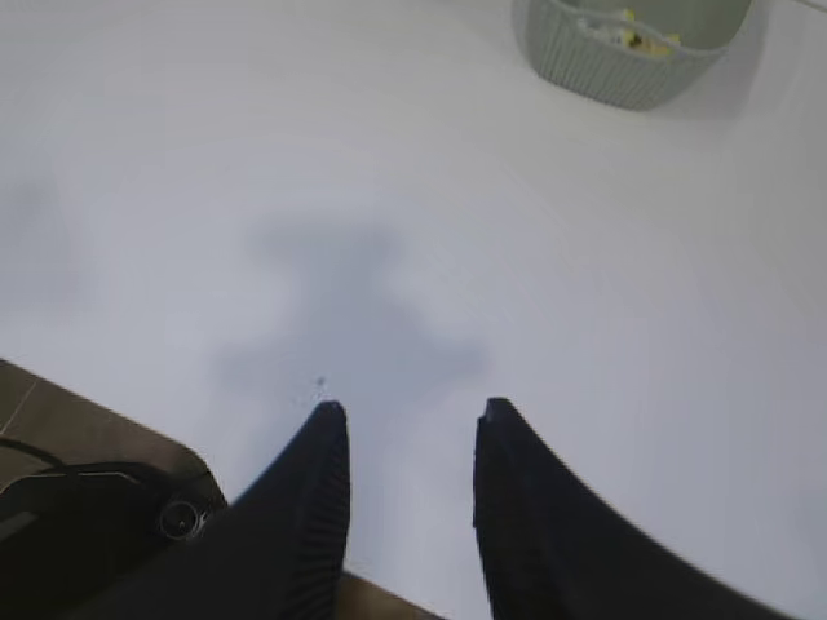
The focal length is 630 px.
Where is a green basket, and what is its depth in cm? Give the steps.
Pixel: (607, 58)
Endpoints: (525, 55), (724, 55)
Size in pixels = 724 - 525 = 199 px
True size ~ 14.9 cm
Depth = focal length * true size / size in pixels = 630 * 14.9 / 199 = 47.2 cm
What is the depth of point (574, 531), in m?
0.08
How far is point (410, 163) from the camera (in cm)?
48.7
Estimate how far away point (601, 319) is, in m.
0.45
